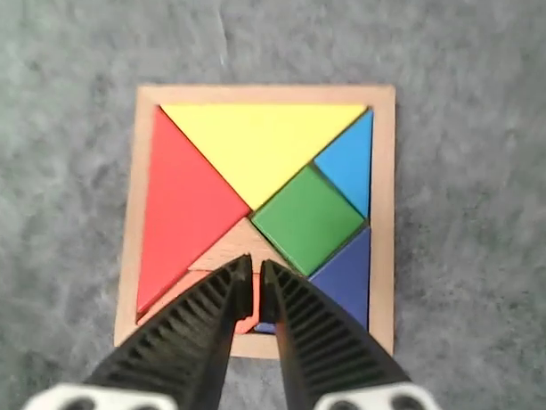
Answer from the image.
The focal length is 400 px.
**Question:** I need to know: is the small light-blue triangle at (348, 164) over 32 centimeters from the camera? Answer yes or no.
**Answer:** No

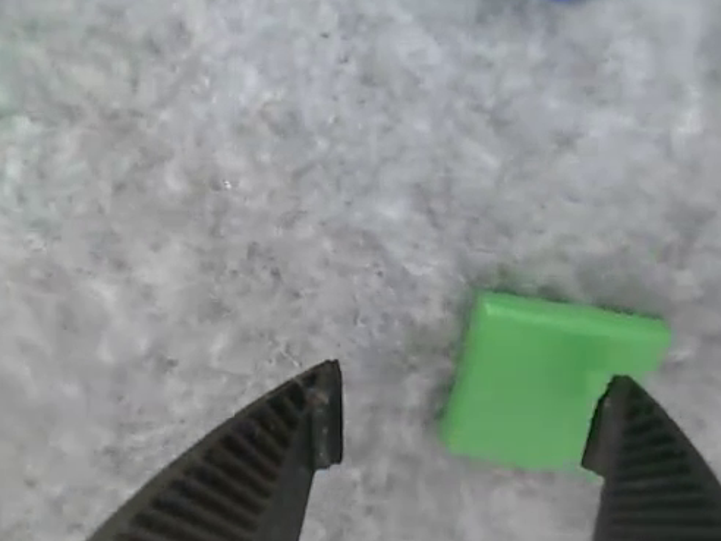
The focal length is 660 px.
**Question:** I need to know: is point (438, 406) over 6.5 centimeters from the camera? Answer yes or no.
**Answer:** Yes

